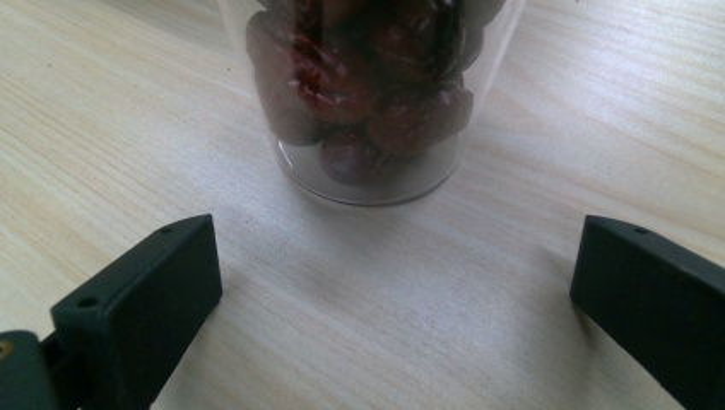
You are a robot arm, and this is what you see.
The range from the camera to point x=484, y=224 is 13.5 cm.
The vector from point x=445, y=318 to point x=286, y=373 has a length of 5.2 cm.
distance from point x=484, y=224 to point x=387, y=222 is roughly 3.5 cm
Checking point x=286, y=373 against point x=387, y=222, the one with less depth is point x=286, y=373.
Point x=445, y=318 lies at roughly 11.9 cm from the camera.
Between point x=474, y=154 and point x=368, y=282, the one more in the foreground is point x=368, y=282.
